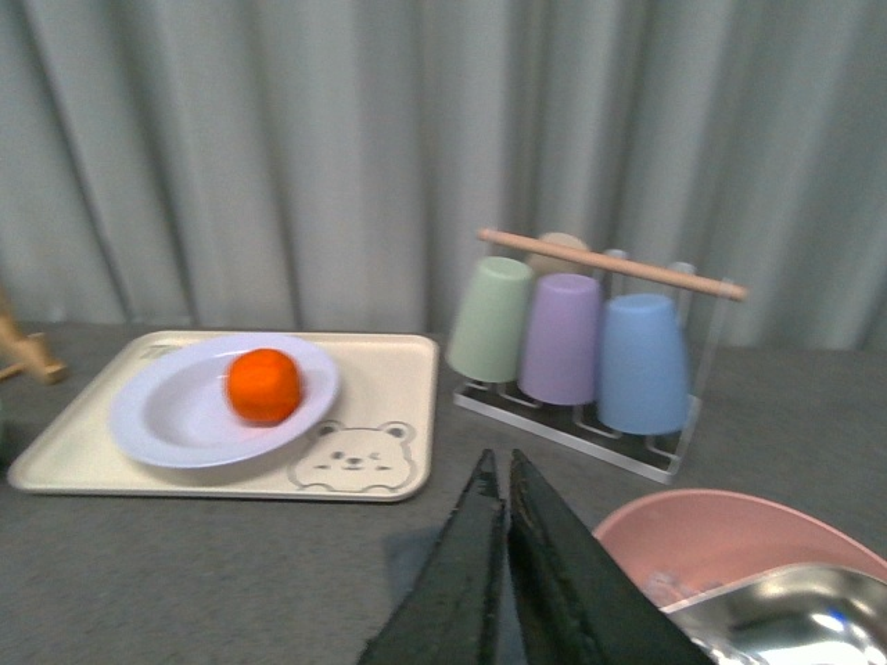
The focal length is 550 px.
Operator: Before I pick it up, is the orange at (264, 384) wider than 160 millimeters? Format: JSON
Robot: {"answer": false}
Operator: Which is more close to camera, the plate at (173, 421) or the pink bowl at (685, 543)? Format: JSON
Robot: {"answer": "pink bowl"}
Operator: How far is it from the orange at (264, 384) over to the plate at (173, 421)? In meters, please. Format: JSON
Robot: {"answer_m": 0.130}
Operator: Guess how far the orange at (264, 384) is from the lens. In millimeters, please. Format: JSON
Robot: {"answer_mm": 527}
